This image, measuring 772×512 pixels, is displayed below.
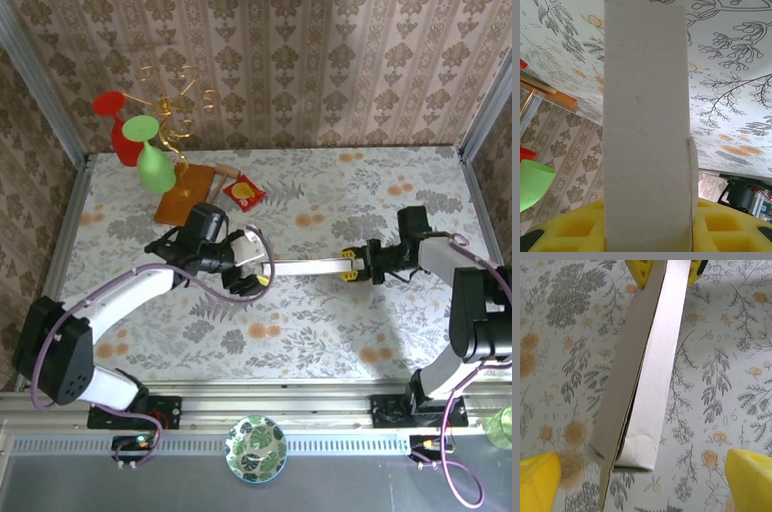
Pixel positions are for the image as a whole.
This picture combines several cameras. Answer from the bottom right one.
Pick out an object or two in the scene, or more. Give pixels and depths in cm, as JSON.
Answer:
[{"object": "paper box", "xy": [650, 365], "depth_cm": 13.2}]

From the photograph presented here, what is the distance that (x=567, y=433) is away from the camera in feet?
0.822

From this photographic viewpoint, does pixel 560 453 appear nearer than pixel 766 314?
Yes

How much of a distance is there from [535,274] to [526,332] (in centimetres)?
14.3

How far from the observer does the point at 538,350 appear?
1.009ft

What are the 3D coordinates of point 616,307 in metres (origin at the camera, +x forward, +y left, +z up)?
(0.330, 0.048, 0.127)

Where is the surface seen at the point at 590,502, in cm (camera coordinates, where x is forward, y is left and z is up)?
(21.8, 6.0, -12.7)

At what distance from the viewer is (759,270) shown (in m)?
0.334

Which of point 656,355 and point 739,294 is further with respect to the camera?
point 739,294

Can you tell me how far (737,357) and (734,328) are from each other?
0.049 m

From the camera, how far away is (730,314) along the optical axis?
30.4 cm

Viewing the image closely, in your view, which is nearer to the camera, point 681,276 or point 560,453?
point 681,276

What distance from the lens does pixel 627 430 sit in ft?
0.381

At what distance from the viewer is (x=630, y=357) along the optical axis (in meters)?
0.157

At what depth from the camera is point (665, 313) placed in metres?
0.148

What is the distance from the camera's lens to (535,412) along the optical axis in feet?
0.873

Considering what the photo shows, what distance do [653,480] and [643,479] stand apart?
0.036ft

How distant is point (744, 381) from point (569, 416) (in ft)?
0.745
